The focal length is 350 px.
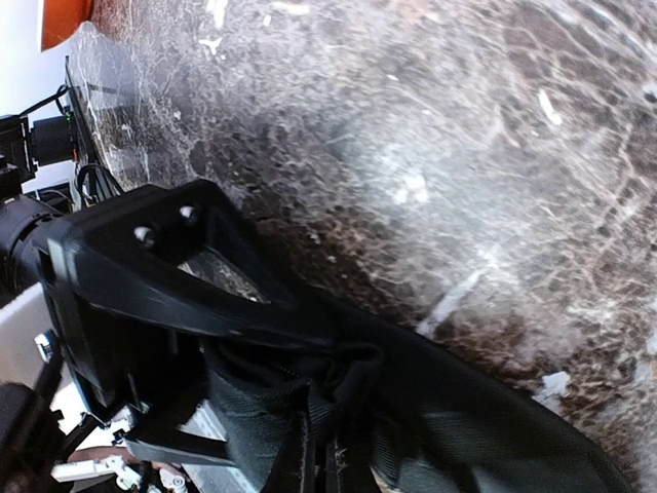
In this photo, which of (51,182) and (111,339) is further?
(51,182)

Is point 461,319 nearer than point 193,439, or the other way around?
point 461,319

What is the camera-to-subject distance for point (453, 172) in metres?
0.069

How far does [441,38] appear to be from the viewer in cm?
6.1

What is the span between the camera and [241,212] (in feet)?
0.432

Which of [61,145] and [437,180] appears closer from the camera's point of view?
[437,180]

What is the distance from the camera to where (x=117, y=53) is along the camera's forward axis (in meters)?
0.208

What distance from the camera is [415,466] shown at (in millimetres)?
87

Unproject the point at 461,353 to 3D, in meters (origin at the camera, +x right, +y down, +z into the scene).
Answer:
(0.035, 0.026, 0.079)

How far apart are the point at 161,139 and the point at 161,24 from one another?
0.209ft

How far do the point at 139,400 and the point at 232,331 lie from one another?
0.289ft

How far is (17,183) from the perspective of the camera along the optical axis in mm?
166

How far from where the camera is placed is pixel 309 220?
105mm

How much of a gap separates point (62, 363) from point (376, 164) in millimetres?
141

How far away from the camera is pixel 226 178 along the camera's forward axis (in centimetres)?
13.4

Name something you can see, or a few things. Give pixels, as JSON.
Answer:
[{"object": "tie", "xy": [340, 411]}]

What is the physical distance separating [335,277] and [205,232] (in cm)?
5.2

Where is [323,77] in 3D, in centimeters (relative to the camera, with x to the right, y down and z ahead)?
(0.1, -4.5, 8.6)
